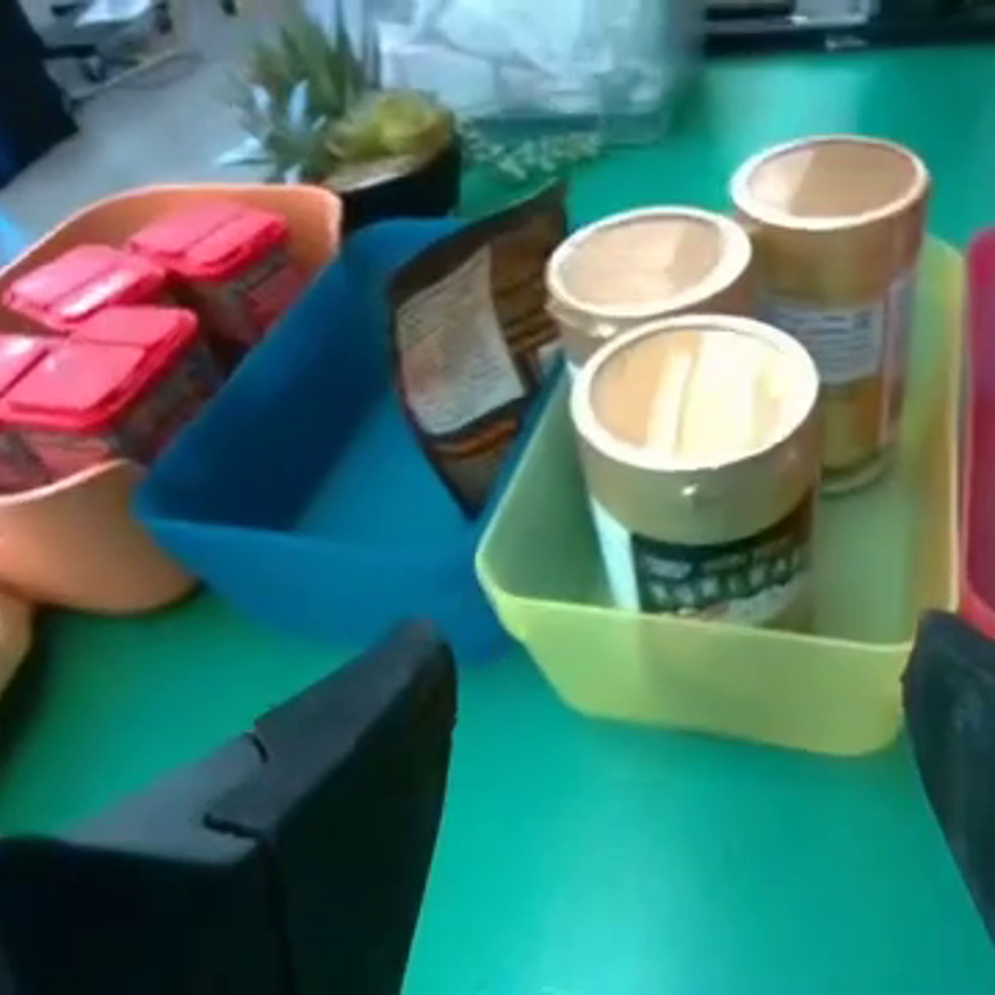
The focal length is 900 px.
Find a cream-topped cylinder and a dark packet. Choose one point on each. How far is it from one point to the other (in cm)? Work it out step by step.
Cream-topped cylinder: at (836, 189), depth ≈ 27.3 cm
Dark packet: at (471, 327), depth ≈ 30.3 cm
Difference across the image ≈ 12.1 cm
Depth difference = 30.3 - 27.3 = 3.0 cm
Distance = sqrt(difference across the image^2 + depth difference^2) = sqrt(12.1^2 + 3.0^2) = 12.5 cm
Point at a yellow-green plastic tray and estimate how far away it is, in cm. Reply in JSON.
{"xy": [786, 689], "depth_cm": 23.7}
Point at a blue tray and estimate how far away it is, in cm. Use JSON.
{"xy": [294, 498], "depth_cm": 36.1}
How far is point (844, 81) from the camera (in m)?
0.591
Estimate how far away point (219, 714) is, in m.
0.308
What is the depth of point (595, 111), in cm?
55.4
